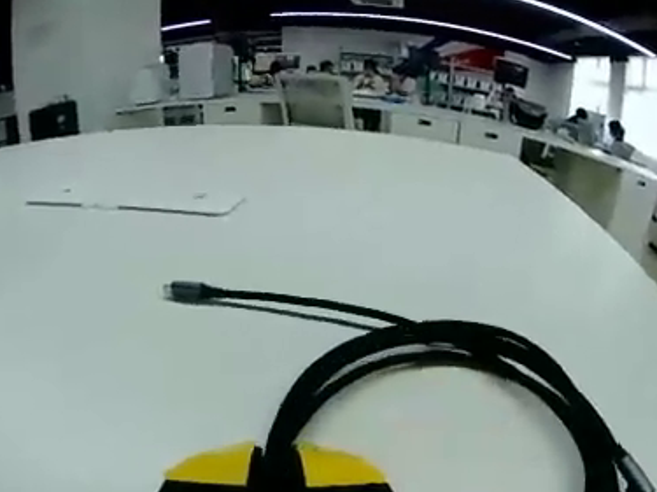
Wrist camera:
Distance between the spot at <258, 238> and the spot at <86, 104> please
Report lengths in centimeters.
Around 300.4 centimetres
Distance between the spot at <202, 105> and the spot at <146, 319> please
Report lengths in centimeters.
Around 237.6 centimetres
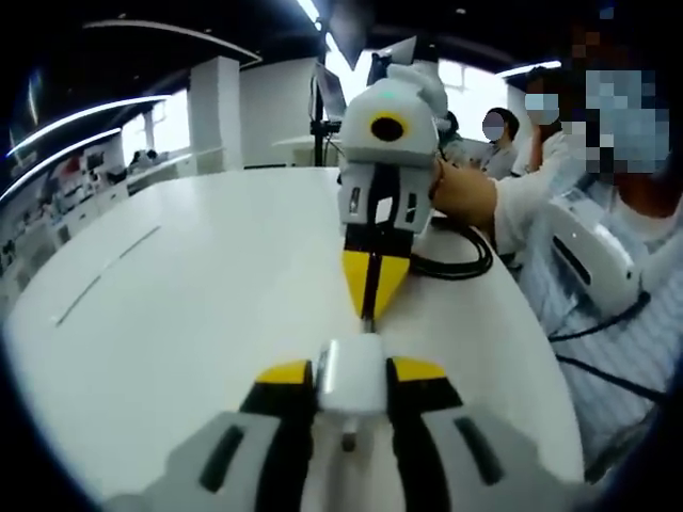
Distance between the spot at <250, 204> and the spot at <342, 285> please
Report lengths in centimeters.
Around 29.2 centimetres
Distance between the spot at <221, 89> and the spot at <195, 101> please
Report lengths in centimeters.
Around 62.5 centimetres
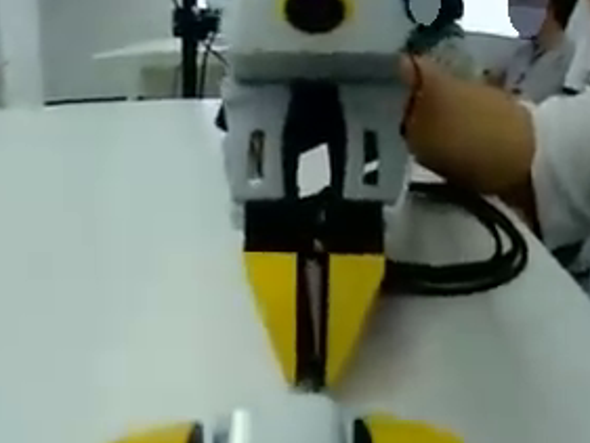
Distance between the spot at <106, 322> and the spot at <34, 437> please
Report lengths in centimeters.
Around 7.6 centimetres
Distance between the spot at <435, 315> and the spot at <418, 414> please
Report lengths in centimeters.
Around 6.7 centimetres
